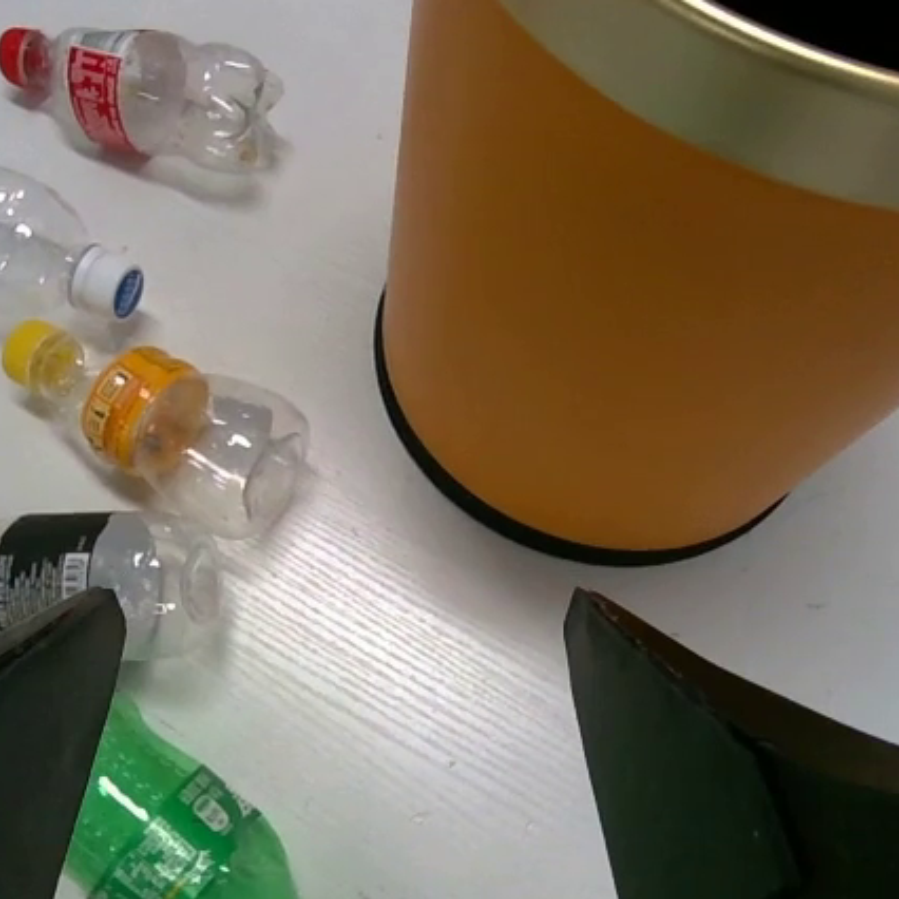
[request] A horizontal scan of the image sees the green bottle at (174, 855) before the black-labelled bottle at (13, 568). At which edge, left or right, does the scan finish?
a. right b. left
[reply] b
[request] Suppose a toy car drives from the green bottle at (174, 855) straight to the photo's right side. Does it have to cross the middle of the photo?
a. yes b. no
[reply] a
[request] Seen by the camera, which item is not farther right, the black-labelled bottle at (13, 568) or the yellow-capped bottle at (216, 444)?
a. the black-labelled bottle b. the yellow-capped bottle
[reply] a
